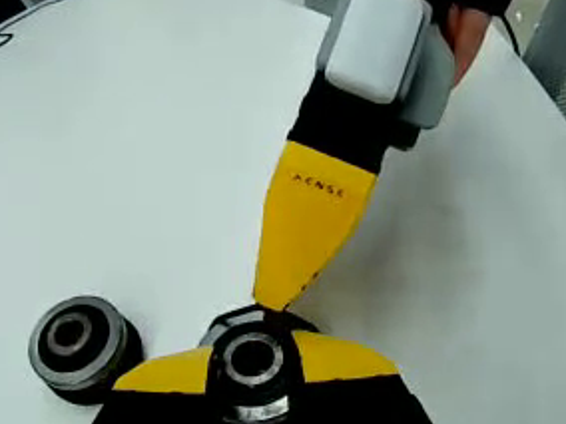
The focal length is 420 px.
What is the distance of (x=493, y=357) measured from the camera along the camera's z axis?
13.2 centimetres

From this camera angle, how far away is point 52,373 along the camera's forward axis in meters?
0.128

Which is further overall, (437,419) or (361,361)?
(437,419)

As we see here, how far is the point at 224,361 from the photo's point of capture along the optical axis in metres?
0.128

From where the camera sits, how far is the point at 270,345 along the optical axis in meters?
0.131

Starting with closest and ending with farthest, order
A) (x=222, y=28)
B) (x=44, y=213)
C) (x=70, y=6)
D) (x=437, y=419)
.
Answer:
(x=437, y=419) → (x=44, y=213) → (x=222, y=28) → (x=70, y=6)

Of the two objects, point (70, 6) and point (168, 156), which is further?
point (70, 6)

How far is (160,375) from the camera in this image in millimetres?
91

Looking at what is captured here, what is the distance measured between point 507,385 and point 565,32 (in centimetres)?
27.8

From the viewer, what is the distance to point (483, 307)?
0.485ft

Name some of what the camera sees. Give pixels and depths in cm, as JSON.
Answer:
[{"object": "held wheel", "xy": [252, 373], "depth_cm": 13.2}]

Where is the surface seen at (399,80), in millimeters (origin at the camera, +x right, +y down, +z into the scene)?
(30, -33, 101)

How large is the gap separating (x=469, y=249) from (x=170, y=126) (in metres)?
0.213

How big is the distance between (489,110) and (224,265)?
0.190 m

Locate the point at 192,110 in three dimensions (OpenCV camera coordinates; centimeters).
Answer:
(-6.7, -7.5, 30.0)

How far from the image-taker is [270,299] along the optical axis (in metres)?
0.116

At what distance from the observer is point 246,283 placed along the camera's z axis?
6.93 inches

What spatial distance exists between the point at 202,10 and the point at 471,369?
53.1 cm
